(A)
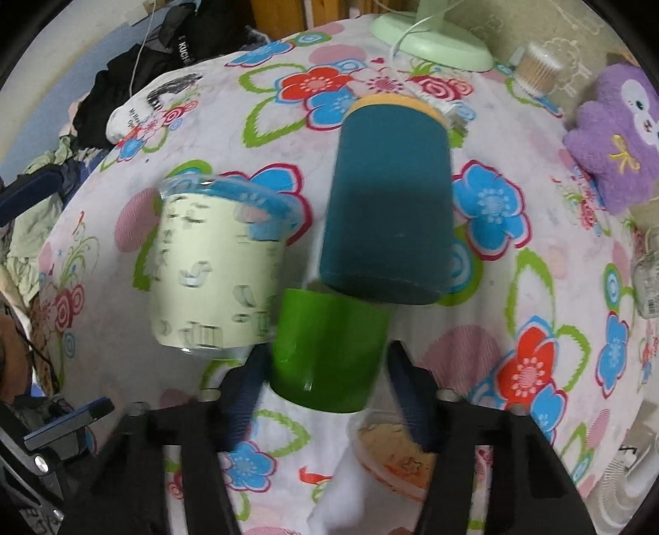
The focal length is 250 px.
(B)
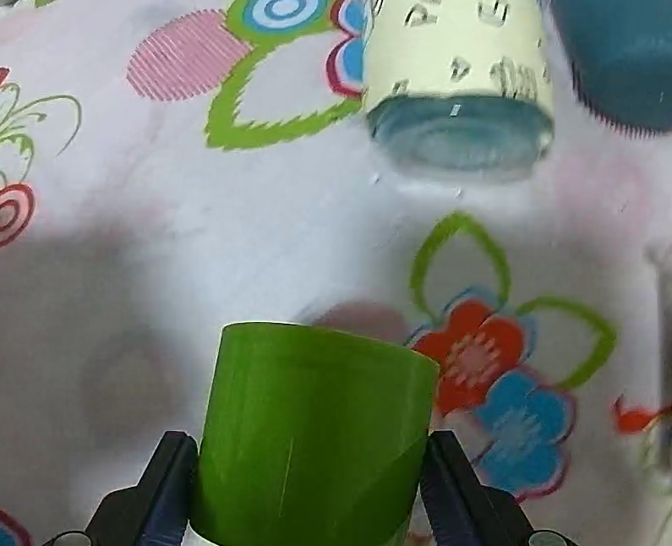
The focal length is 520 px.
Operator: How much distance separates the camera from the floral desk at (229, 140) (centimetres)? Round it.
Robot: 20 cm
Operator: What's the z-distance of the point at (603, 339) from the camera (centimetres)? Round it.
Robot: 16 cm
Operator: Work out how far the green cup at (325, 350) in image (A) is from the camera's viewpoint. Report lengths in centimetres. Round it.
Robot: 9 cm
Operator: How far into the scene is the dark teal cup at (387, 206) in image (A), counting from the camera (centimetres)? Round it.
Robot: 10 cm
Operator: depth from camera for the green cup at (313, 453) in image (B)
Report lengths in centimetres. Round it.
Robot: 9 cm
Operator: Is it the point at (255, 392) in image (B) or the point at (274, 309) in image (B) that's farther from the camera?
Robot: the point at (274, 309) in image (B)
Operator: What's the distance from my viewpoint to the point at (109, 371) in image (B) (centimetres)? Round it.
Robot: 17 cm
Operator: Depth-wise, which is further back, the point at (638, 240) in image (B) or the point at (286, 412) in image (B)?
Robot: the point at (638, 240) in image (B)
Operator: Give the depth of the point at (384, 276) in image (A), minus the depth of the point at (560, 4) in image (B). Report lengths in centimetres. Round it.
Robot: -9 cm
